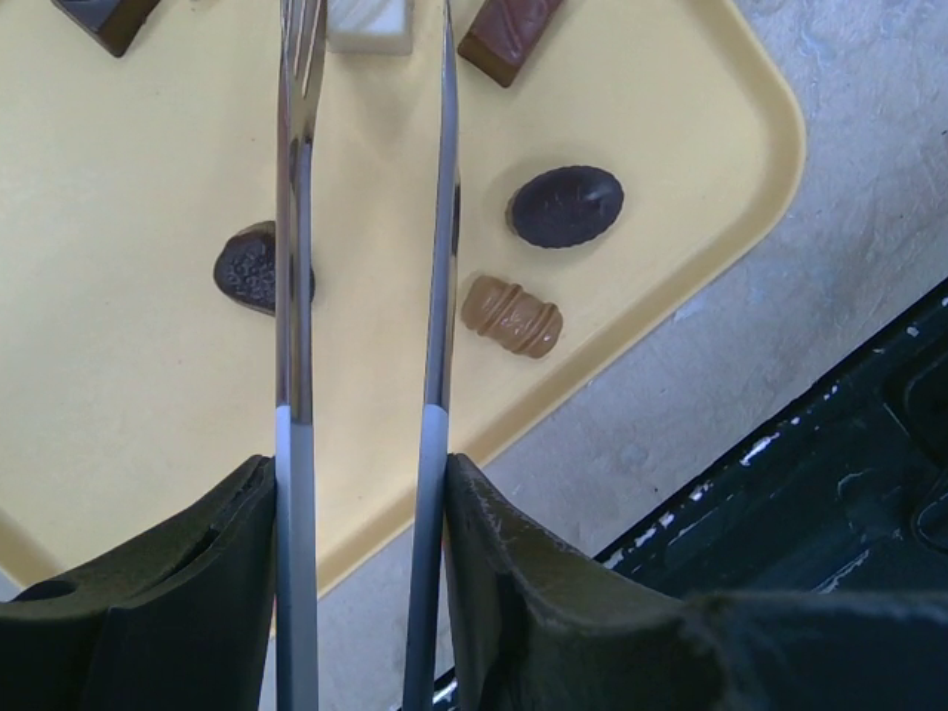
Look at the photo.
Does hugging the right side of the frame give less or more clearance from the tray at column 14, row 199 than hugging the left side?
Options: more | less
Answer: more
Which edge of the photo, left or right, is the tray at column 14, row 199 nearer to?
Options: left | right
Answer: left
